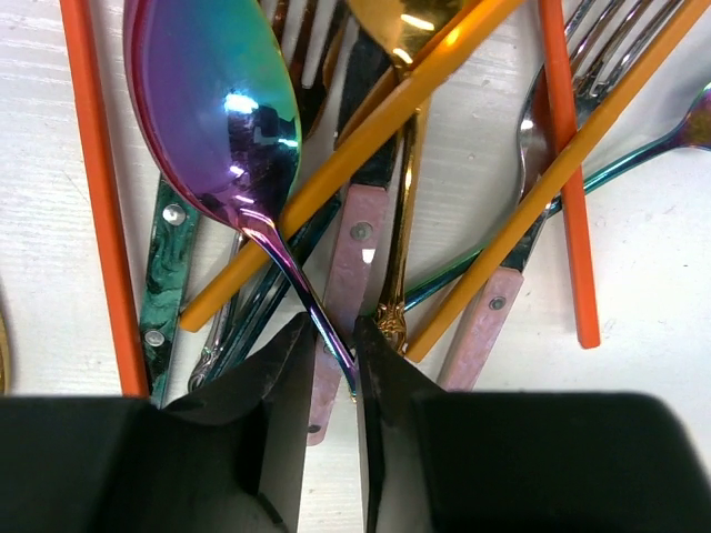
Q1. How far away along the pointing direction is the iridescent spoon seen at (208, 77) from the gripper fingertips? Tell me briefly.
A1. About 1.3 cm along the axis.

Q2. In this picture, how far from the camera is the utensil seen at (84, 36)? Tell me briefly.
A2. Somewhere near 10.2 cm.

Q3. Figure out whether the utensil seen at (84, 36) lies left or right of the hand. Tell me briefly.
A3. From what I can see, left.

